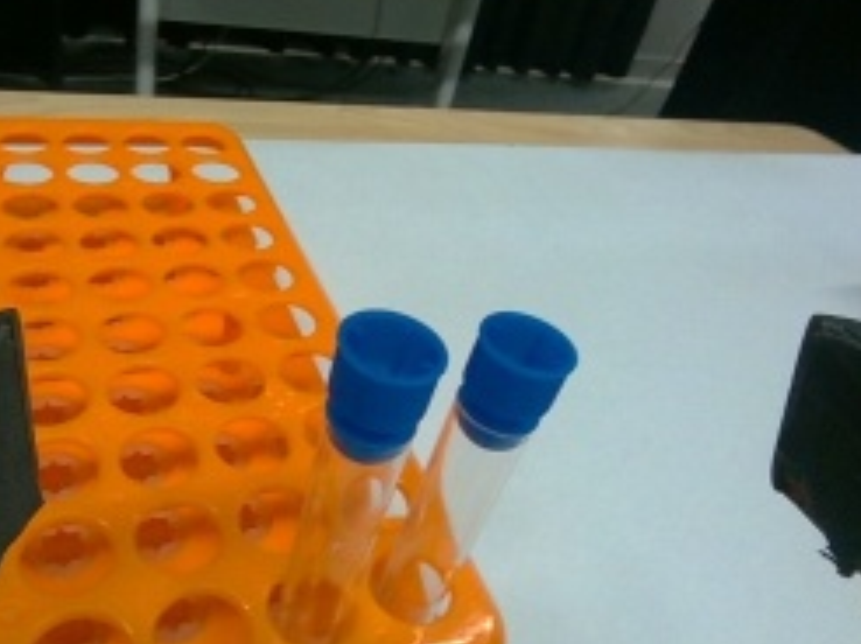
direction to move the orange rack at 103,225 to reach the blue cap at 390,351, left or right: right
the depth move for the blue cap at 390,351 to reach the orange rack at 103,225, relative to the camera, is farther
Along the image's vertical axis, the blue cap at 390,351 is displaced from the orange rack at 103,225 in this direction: down.
